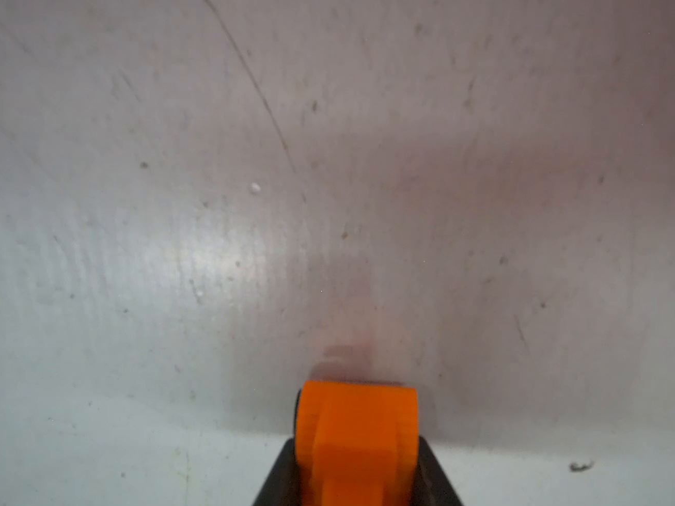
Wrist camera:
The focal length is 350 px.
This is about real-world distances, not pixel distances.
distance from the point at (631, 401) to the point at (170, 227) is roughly 14 cm
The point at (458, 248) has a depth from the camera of 8 cm.
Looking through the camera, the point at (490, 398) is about 10 cm away.
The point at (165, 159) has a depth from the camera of 8 cm.
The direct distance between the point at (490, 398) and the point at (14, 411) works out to 15 cm.
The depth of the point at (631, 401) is 10 cm.
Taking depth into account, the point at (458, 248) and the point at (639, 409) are 7 cm apart.
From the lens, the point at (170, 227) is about 9 cm away.
